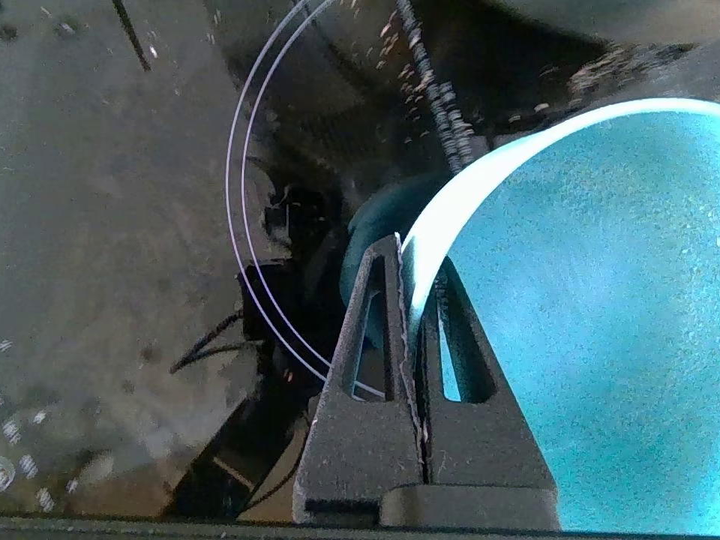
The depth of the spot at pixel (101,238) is 19.7 cm.
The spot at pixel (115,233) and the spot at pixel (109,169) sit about 2.8 cm from each other.
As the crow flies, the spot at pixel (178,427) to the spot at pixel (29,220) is 10.3 cm.
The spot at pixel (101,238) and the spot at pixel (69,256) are 1.4 cm apart.
